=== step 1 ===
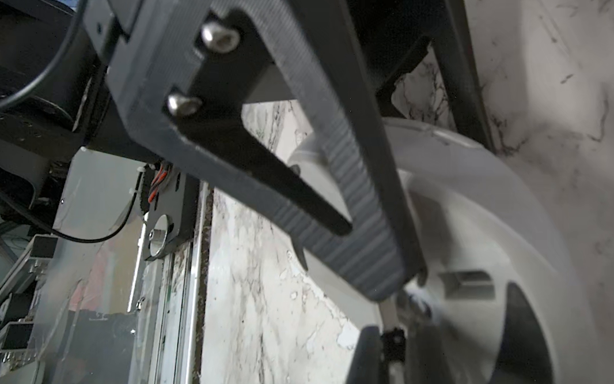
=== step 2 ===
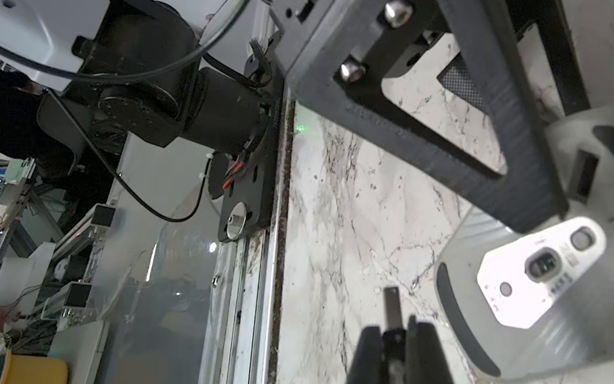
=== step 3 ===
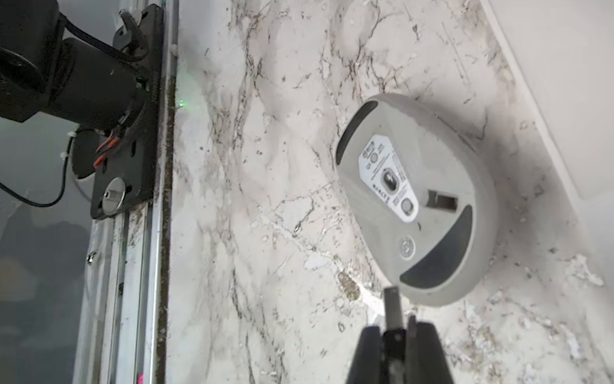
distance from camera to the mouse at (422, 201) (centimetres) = 15.4
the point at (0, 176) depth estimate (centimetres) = 55.9
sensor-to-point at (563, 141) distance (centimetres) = 15.7
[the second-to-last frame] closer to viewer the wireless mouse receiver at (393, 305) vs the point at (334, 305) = wireless mouse receiver at (393, 305)
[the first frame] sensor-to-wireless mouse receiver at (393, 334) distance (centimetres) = 9.3
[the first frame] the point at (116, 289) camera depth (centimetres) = 41.6
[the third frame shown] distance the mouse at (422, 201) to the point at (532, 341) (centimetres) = 7.7
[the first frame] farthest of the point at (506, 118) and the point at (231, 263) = point at (231, 263)
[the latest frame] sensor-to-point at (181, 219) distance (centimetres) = 33.4
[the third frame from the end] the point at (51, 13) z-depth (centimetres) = 29.2
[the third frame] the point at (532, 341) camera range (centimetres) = 16.3
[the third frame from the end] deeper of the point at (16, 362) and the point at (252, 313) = point at (16, 362)
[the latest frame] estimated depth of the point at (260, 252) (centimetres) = 27.5
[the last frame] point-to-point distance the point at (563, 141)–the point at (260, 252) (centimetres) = 19.4
